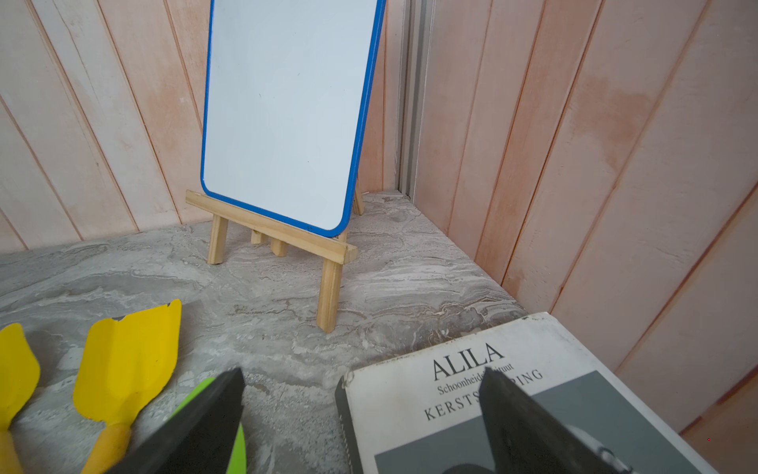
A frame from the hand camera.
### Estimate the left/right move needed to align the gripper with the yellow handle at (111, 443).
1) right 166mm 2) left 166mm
2

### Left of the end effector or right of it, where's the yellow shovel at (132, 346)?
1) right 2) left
2

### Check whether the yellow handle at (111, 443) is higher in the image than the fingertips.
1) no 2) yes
1

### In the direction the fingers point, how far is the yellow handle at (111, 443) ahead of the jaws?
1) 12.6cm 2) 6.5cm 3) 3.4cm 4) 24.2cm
3

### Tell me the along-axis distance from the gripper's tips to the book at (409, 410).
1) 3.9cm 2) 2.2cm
1

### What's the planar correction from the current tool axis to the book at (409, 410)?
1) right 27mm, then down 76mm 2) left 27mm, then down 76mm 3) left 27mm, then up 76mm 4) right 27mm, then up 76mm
1

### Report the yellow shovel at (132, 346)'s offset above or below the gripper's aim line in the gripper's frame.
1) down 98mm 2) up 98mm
1

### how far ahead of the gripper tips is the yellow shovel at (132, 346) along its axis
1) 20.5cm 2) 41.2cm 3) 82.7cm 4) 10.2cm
4

